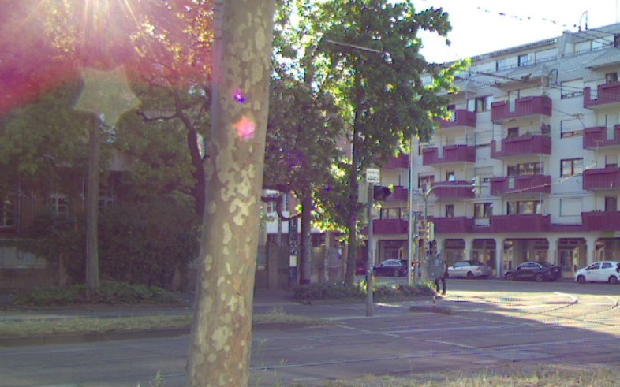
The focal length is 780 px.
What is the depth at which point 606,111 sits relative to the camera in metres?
52.9

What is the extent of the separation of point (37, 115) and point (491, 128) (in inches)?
1731

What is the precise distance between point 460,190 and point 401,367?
54.0m

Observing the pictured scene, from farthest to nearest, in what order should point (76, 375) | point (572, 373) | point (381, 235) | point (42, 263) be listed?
1. point (381, 235)
2. point (42, 263)
3. point (76, 375)
4. point (572, 373)

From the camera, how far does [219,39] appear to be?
468cm

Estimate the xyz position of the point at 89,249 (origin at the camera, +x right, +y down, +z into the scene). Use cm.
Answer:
(-637, 160, 2333)

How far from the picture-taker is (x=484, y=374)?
8.22 meters

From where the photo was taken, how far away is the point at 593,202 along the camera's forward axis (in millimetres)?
52210

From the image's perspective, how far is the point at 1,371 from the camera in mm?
9738

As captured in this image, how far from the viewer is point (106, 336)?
45.1 feet

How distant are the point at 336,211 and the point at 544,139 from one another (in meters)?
32.8

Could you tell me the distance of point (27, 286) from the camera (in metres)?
22.8

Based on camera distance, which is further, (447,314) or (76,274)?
(76,274)

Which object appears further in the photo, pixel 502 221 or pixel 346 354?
pixel 502 221

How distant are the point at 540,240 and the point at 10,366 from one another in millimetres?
55537

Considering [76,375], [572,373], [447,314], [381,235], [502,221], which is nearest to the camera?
[572,373]

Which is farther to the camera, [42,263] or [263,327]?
[42,263]

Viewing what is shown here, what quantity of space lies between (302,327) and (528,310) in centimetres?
728

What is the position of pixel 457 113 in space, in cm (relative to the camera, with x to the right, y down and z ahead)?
(1192, -613, 6184)

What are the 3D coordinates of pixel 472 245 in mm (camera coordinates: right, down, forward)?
(14293, 4368, 67204)

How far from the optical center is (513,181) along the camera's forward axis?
2231 inches

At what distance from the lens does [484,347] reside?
473 inches

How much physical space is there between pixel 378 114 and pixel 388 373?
1907 centimetres
